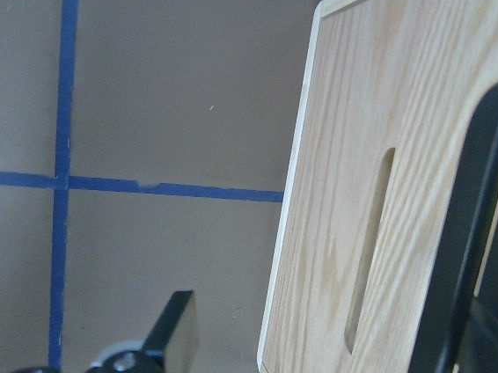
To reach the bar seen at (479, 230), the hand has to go right.
